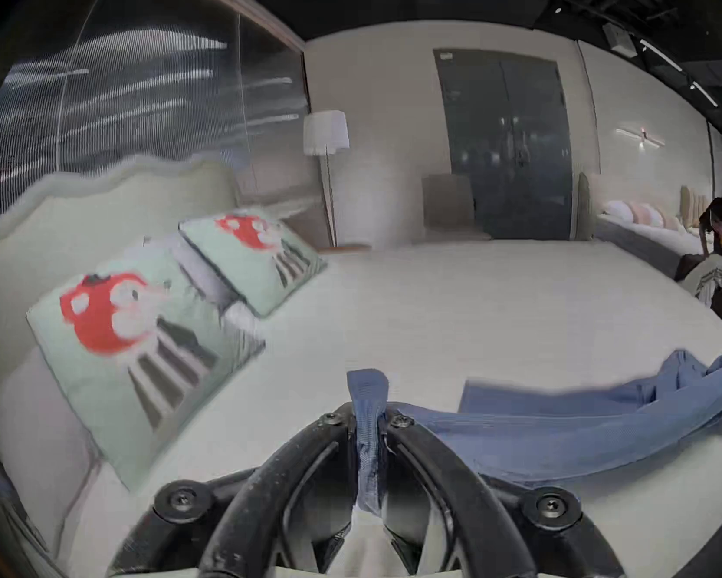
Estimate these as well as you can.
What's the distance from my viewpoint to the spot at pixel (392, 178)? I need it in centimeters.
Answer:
236.7 centimeters
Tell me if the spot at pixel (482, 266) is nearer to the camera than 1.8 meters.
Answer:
yes
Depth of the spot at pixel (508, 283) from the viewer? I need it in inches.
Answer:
24.1 inches
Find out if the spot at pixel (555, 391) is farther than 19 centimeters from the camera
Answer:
yes
